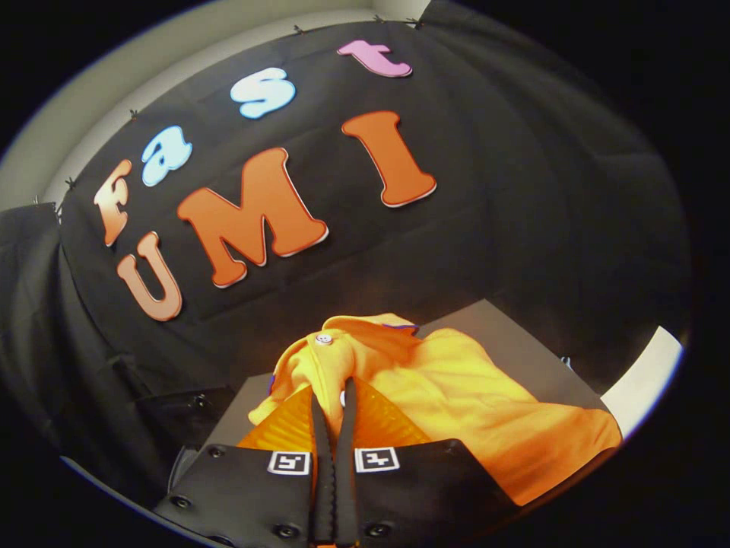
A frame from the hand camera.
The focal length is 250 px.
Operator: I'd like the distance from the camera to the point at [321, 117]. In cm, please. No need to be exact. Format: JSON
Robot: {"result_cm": 55}
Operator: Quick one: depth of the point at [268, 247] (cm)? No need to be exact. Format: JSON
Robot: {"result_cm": 60}
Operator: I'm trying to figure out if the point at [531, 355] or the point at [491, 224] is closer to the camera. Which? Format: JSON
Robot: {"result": "point at [531, 355]"}
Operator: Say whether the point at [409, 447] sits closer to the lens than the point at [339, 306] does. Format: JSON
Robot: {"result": true}
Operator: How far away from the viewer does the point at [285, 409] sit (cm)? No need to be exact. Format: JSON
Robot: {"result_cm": 10}
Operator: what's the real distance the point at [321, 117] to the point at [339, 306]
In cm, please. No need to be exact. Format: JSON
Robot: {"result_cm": 59}
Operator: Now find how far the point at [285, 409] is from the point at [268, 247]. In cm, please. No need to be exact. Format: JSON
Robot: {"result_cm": 57}
